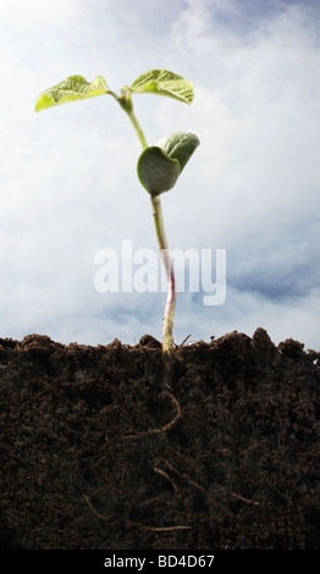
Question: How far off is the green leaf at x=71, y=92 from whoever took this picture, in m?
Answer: About 0.337 m.

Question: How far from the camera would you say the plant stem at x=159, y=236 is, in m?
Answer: About 0.339 m.

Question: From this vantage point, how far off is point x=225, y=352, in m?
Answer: About 0.330 m.

